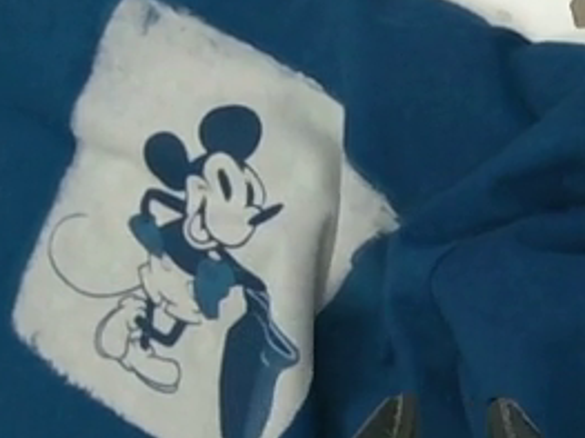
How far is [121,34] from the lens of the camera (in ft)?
1.41

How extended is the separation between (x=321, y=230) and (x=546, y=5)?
12.8 centimetres

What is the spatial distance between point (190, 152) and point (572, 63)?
0.17 metres

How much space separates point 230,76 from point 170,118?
1.36 inches

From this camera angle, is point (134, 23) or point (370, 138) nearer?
point (370, 138)

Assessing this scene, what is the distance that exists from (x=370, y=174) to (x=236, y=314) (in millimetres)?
87

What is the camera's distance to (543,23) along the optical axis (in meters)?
0.34

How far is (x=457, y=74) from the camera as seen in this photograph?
1.125 feet

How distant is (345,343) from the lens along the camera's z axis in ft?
1.19

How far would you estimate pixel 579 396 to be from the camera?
0.918 feet

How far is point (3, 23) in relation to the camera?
453 millimetres

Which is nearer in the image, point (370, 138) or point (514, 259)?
point (514, 259)

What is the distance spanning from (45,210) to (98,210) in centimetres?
3.0

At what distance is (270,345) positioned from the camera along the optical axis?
379 millimetres

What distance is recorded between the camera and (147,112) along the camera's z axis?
418 millimetres

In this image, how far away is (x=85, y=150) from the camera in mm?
432

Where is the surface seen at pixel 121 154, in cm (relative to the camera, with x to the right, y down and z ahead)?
(-7.6, -2.8, 42.3)

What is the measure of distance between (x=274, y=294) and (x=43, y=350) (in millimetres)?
124

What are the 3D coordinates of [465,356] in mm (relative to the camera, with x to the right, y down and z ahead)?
(61, 48, 302)

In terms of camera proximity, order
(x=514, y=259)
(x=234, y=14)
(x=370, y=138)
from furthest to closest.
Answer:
(x=234, y=14), (x=370, y=138), (x=514, y=259)

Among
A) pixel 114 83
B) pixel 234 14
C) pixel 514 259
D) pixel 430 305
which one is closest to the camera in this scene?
pixel 514 259

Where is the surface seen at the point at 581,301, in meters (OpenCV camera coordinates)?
(0.098, 0.027, 0.286)

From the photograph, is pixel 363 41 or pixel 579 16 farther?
pixel 363 41
